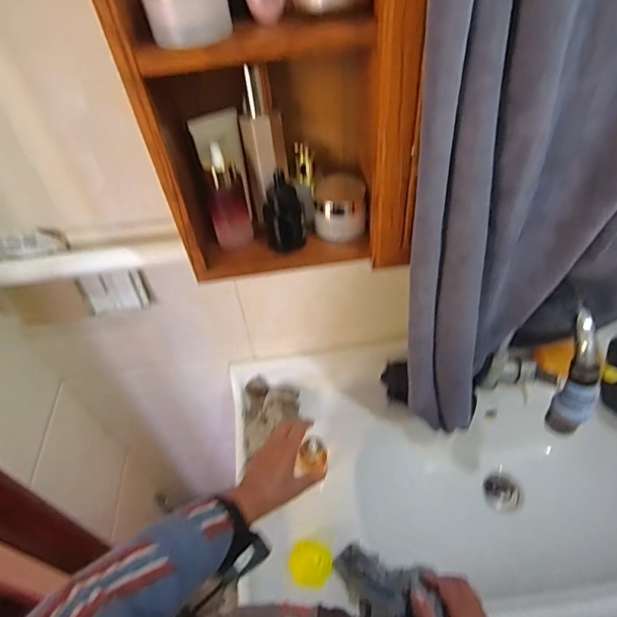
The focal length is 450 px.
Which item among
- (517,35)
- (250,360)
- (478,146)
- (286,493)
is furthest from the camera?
(250,360)

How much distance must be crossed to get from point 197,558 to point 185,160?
0.426 meters

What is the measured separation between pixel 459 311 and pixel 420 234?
0.438 ft

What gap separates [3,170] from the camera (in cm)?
53.5

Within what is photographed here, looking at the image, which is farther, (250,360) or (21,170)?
(250,360)

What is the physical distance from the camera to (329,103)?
48.6 centimetres

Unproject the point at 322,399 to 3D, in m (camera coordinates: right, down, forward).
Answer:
(0.025, 0.167, 0.827)

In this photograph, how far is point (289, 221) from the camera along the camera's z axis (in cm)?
49.9

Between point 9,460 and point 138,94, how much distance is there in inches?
22.11

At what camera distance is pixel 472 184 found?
39.2 centimetres

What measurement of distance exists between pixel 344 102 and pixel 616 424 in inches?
28.63

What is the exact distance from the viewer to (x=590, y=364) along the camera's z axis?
1.707 feet

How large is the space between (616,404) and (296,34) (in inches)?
32.22

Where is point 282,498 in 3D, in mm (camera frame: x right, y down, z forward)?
(-36, 258, 614)

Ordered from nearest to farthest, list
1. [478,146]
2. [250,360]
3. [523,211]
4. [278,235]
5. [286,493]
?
[478,146] → [523,211] → [278,235] → [286,493] → [250,360]

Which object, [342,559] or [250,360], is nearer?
[342,559]

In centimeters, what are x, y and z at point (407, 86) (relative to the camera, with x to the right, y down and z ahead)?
(7.9, -17.7, 36.0)

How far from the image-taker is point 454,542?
84.2 centimetres

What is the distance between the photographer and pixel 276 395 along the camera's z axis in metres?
0.803

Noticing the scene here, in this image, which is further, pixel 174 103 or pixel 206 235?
pixel 206 235

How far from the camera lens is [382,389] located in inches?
32.44

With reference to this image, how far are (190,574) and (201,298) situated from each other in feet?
1.217

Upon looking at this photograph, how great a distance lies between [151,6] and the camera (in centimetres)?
33.3
